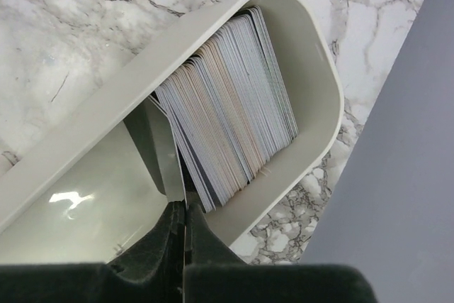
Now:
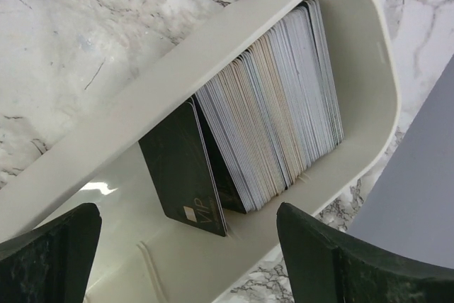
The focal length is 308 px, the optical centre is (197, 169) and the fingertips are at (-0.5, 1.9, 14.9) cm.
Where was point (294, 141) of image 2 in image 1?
[251, 138]
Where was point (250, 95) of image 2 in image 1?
[205, 97]
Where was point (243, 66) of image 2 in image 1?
[196, 71]
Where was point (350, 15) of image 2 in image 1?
[290, 19]
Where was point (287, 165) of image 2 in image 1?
[247, 161]
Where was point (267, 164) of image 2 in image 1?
[227, 161]
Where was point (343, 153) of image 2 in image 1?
[299, 146]
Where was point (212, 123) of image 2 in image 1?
[172, 126]
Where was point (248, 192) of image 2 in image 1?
[212, 189]
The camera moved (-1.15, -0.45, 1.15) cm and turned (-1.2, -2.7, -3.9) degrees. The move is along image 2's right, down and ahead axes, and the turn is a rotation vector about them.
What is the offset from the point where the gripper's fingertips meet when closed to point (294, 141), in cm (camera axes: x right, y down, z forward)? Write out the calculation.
Same point in image 1: (251, 138)
Lens distortion: small
Corrected for the turn = (251, 138) rotated by (1.2, 2.7, 3.9) degrees = (268, 135)
Parallax in x = 268 - 294 = -26 px
Pixels from centre = 268 - 197 = 71 px
Depth = (focal length * move right - pixels from centre * move ahead) / parallax = (308 * (-1.15) - 71 * 1.15) / (-26) = (-354.2 - 81.65) / (-26) = -435.85 / (-26) = 16.8 cm
Right of the camera = (x - centre x) * depth / focal length = (294 - 197) * 16.8 / 308 = 5.3 cm
Down from the camera = (y - centre y) * depth / focal length = (141 - 169) * 16.8 / 308 = -1.5 cm
From the fingertips = (right, down, depth) - fingertips = (5.3, -1.5, 16.8) - (-0.5, 1.9, 14.9) = (5.8, -3.4, 1.9) cm
Between the fingers? no
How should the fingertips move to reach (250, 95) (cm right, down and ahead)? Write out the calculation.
Same point in image 1: (205, 97)
Lens distortion: small
Corrected for the turn = (205, 97) rotated by (1.2, 2.7, 3.9) degrees = (225, 91)
Parallax in x = 225 - 250 = -25 px
Pixels from centre = 225 - 197 = 28 px
Depth = (focal length * move right - pixels from centre * move ahead) / parallax = (308 * (-1.15) - 28 * 1.15) / (-25) = (-354.2 - 32.2) / (-25) = -386.4 / (-25) = 15.5 cm
Right of the camera = (x - centre x) * depth / focal length = (250 - 197) * 15.5 / 308 = 2.7 cm
Down from the camera = (y - centre y) * depth / focal length = (95 - 169) * 15.5 / 308 = -3.7 cm
From the fingertips = (right, down, depth) - fingertips = (2.7, -3.7, 15.5) - (-0.5, 1.9, 14.9) = (3.2, -5.6, 0.6) cm
Between the fingers? no
